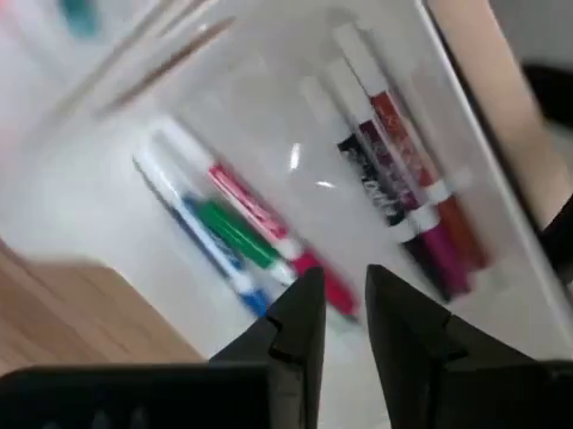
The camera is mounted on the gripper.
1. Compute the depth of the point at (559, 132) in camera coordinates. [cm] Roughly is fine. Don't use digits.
sixteen centimetres
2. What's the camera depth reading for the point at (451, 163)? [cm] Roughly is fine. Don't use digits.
seventeen centimetres
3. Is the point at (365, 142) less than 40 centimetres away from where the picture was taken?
yes
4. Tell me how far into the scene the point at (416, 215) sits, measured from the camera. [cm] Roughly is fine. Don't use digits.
eighteen centimetres
